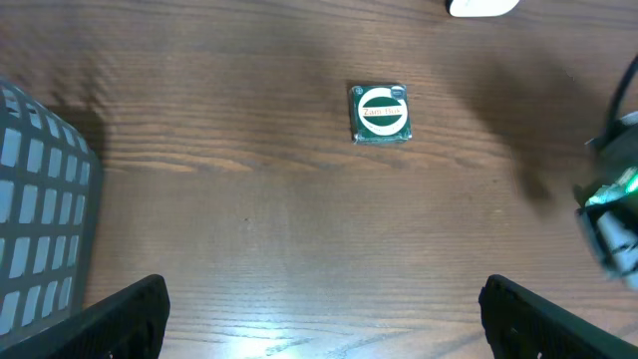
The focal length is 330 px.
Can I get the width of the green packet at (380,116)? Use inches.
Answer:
Probably around 2.5in.
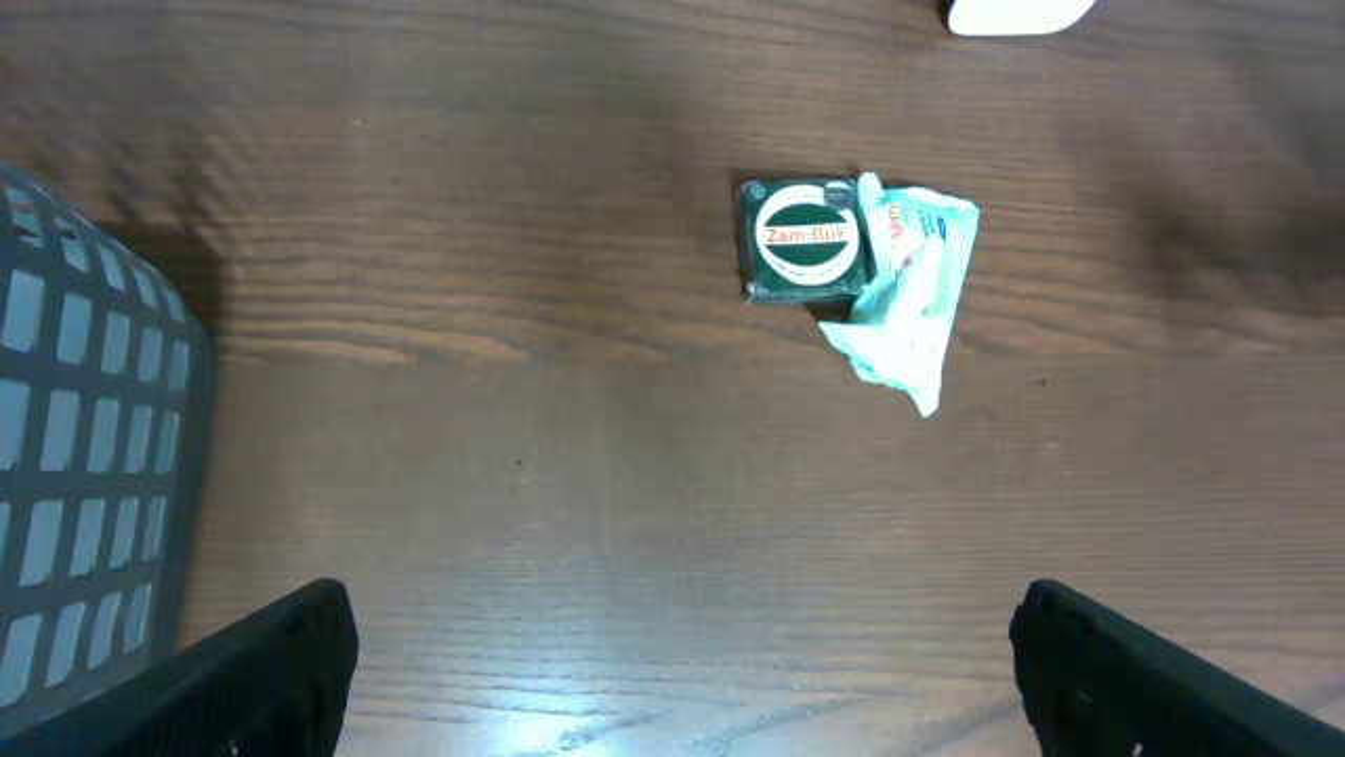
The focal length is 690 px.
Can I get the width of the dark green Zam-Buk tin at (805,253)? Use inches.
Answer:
Probably around 2.6in.
